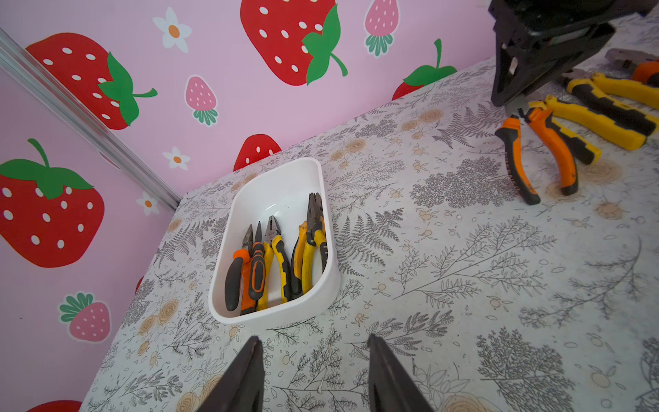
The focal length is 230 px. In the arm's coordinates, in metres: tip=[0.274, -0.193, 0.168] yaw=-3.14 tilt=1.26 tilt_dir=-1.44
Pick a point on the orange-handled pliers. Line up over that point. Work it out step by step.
Orange-handled pliers: at (555, 143)
Where the gripper would land: (388, 399)
Gap right in the image ≈ 0.212 m
Gap up in the image ≈ 0.178 m
Image right, in the arm's axes = (cos(yaw), sin(yaw)) = (cos(-3.14), sin(-3.14)) = (-1.000, -0.002)
Image up, in the arm's axes = (-sin(yaw), cos(yaw)) = (0.002, -1.000)
Move = gap right × image right + gap up × image up = 0.212 × (-1.000, -0.002) + 0.178 × (0.002, -1.000) = (-0.212, -0.178) m
New position = tip + move = (0.274, -0.193) + (-0.212, -0.178) = (0.062, -0.371) m
Distance to move = √((-0.212)² + (-0.178)²) = 0.277 m
Lined up already (within 0.02 m)? 0.277 ≥ 0.02, so no
